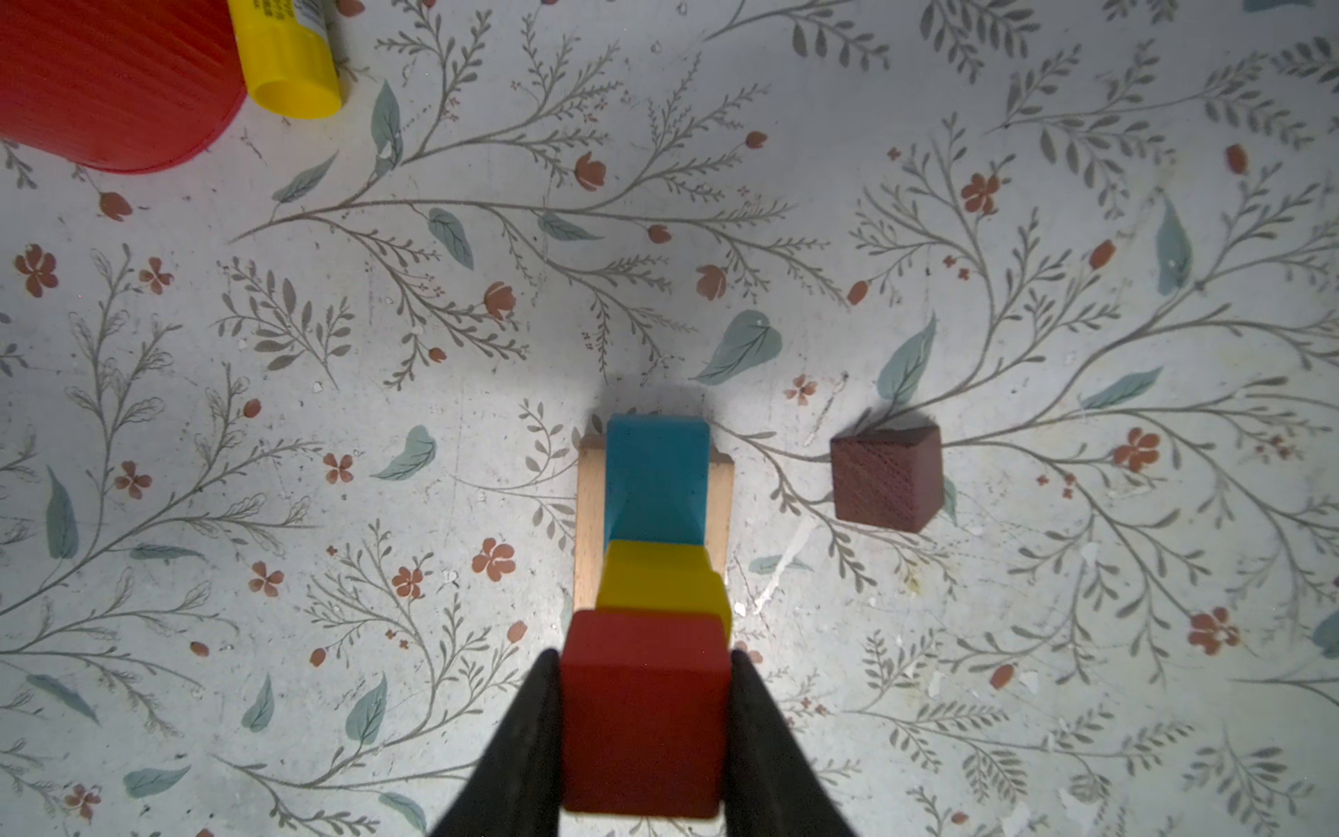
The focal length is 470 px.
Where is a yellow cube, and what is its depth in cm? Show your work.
Position in the image: (657, 577)
Edge pixels: (604, 565), (728, 598)
Span in pixels = √((728 − 604)² + (598 − 565)²) = 128 px
Actual span ≈ 3.0 cm
Depth = focal length × actual span / span in pixels = 470 × 3.0 / 128 = 11.0 cm
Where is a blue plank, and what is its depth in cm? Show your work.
Position in the image: (657, 457)
Edge pixels: (606, 480), (707, 484)
Span in pixels = √((707 − 606)² + (484 − 480)²) = 101 px
Actual span ≈ 2.9 cm
Depth = focal length × actual span / span in pixels = 470 × 2.9 / 101 = 13.5 cm
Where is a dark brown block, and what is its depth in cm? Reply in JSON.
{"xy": [886, 463], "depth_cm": 16.1}
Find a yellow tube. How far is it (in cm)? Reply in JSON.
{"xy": [300, 91], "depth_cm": 15.0}
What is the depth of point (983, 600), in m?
0.181
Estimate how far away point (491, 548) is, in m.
0.184
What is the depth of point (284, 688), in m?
0.194
